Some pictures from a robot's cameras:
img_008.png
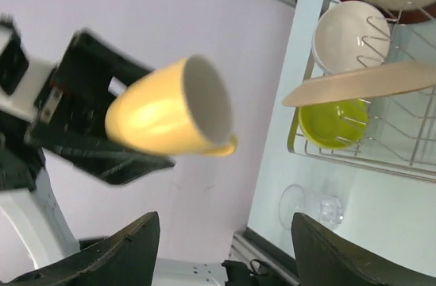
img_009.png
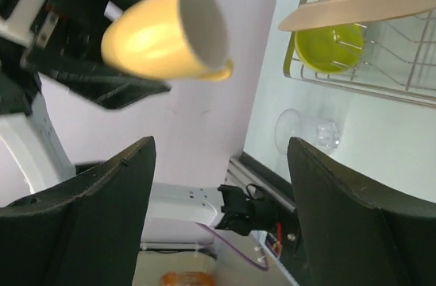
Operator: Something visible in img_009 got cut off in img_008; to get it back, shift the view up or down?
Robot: Down.
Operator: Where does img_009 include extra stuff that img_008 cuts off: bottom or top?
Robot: Bottom.
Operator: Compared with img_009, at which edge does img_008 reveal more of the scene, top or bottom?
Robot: Top.
